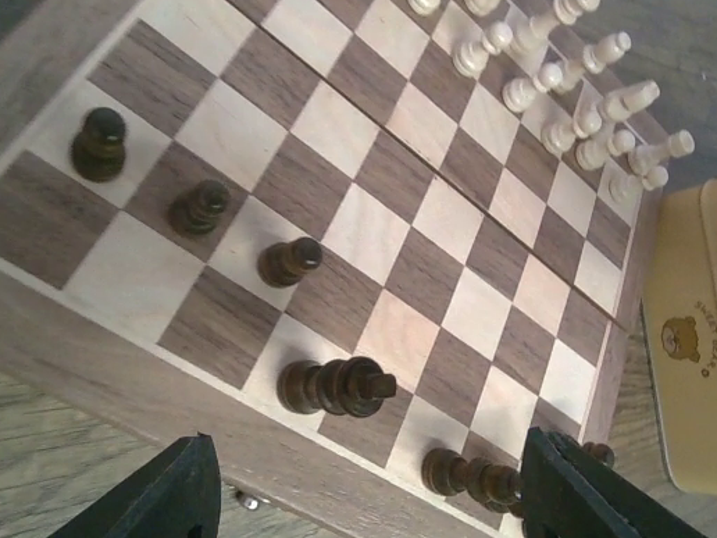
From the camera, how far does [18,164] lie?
15.6cm

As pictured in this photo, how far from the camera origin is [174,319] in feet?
0.56

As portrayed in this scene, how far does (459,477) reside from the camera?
0.20 meters

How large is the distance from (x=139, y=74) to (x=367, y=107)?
87 millimetres

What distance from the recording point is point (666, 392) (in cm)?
31.8

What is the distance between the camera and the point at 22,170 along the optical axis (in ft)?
0.52

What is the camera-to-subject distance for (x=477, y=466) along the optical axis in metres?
0.19

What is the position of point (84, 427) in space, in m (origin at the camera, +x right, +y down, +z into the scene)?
(-0.088, 0.051, 0.175)

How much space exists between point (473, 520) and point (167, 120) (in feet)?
0.61

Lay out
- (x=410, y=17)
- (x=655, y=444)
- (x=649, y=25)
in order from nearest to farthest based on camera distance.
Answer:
(x=410, y=17) < (x=655, y=444) < (x=649, y=25)

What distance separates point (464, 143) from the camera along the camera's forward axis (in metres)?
0.25

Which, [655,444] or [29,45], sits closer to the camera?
[29,45]

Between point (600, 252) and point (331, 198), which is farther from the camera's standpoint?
point (600, 252)

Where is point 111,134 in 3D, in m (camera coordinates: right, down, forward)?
(-0.066, -0.036, 0.145)

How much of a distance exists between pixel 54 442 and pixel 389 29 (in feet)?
0.67

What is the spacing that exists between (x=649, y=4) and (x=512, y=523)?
0.39m

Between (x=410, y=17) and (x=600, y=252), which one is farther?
(x=600, y=252)

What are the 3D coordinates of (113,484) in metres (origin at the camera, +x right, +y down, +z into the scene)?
(-0.079, 0.070, 0.176)

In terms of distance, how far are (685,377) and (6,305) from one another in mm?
331

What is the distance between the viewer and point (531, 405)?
0.24 metres

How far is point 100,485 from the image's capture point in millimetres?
174

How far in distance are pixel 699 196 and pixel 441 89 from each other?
0.569 feet

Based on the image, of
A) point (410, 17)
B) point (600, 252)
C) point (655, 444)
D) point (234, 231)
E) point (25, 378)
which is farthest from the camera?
point (655, 444)
